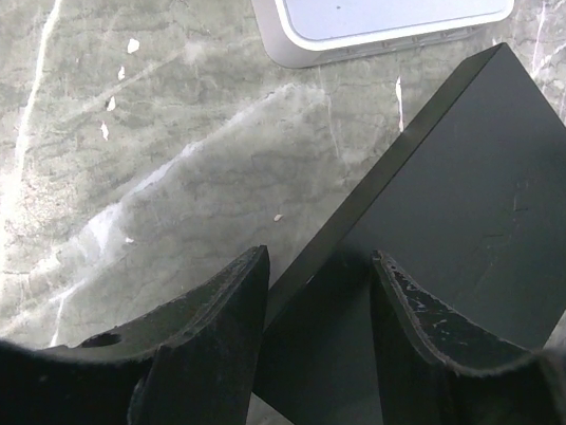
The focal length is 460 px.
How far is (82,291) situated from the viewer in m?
0.149

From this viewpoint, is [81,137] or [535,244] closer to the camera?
[81,137]

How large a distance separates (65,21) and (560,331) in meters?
0.245

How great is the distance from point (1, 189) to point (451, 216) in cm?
14.6

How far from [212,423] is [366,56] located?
14.6 cm

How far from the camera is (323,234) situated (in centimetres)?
16.6

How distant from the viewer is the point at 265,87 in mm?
166

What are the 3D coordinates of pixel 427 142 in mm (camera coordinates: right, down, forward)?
(52, -25, 160)

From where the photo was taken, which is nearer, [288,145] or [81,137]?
[81,137]

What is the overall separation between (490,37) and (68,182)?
0.600ft

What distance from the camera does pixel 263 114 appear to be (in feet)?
0.546

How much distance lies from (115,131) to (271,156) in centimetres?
5.2

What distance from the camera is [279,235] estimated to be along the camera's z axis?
16.8 centimetres

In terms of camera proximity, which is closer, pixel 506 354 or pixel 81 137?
pixel 506 354

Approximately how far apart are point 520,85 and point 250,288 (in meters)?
0.138

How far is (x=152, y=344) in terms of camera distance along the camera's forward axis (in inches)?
2.98

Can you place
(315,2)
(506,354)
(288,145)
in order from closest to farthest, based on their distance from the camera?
1. (506,354)
2. (315,2)
3. (288,145)

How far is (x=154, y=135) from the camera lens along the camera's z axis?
0.155 m

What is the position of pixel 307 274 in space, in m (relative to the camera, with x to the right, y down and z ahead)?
(0.009, 0.020, 0.152)

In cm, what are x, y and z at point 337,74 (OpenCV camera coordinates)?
(2.1, -5.4, 17.5)

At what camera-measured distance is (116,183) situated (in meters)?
0.152

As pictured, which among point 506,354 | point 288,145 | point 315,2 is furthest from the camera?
point 288,145

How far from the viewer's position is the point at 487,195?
16.8 cm
